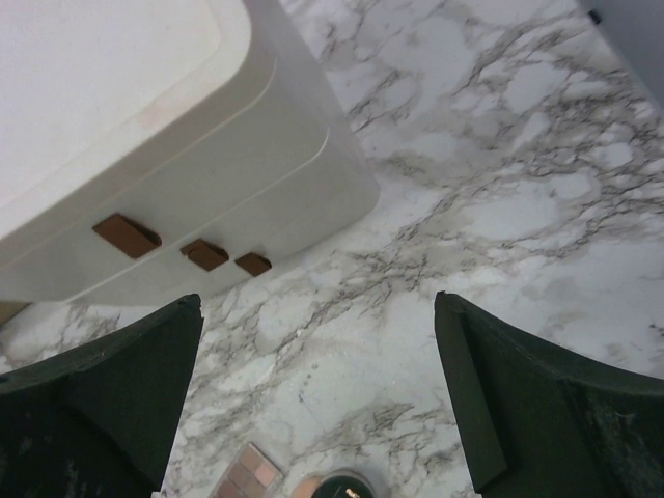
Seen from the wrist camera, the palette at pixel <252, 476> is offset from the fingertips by 7.7 cm left.
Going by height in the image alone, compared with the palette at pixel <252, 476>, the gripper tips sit higher.
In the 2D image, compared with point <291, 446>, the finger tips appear higher.
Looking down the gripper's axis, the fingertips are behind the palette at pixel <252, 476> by 0.9 cm.
